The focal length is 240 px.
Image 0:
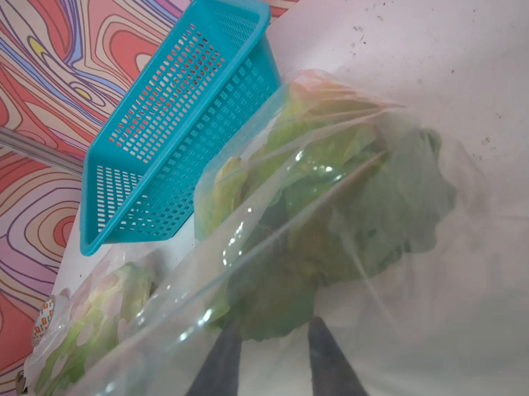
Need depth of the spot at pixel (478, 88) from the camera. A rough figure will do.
201 mm.

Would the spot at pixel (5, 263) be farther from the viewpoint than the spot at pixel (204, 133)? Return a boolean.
True

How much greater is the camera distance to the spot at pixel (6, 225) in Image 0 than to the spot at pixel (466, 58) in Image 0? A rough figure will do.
411 mm.

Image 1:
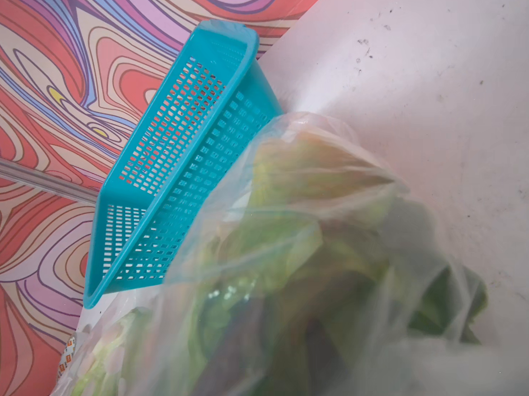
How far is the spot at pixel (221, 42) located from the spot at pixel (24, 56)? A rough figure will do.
423 mm.

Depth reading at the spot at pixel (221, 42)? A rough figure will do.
331 mm.

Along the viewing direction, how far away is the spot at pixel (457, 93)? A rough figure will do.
186 mm.

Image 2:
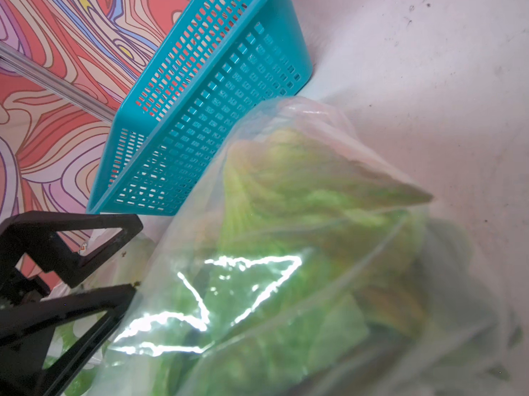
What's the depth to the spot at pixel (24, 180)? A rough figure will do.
643 mm.

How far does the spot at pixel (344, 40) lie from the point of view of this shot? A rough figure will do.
265 mm.

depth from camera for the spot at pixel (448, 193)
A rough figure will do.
145 mm.

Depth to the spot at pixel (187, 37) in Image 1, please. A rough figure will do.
408 mm.

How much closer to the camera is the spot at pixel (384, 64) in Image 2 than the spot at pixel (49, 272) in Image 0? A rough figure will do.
453 mm.

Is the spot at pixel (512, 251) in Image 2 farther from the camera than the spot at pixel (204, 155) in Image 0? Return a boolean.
False

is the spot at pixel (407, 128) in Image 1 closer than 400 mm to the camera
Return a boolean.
True

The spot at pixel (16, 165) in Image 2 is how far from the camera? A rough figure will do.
633 mm.

